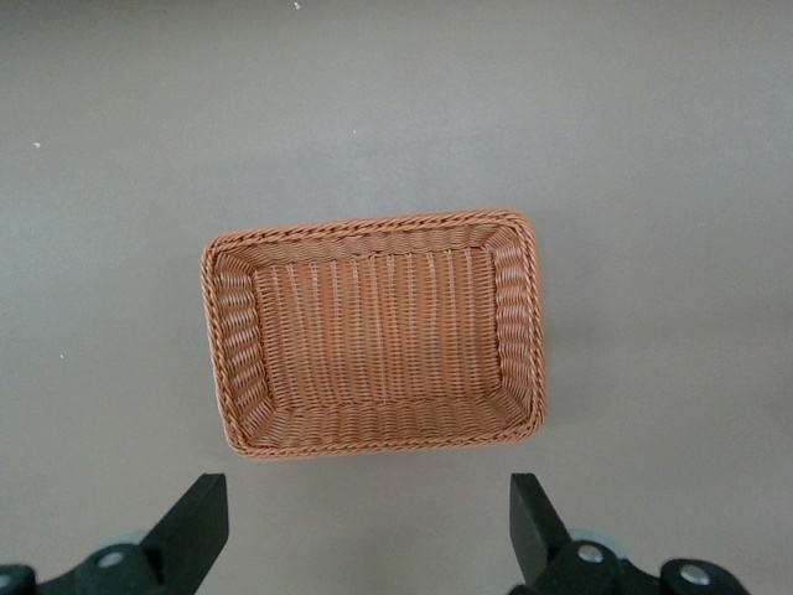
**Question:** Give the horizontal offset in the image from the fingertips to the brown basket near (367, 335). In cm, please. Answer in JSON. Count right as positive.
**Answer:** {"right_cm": -2.8}

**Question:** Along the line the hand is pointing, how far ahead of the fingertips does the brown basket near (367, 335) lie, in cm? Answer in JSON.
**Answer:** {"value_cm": 38.8}

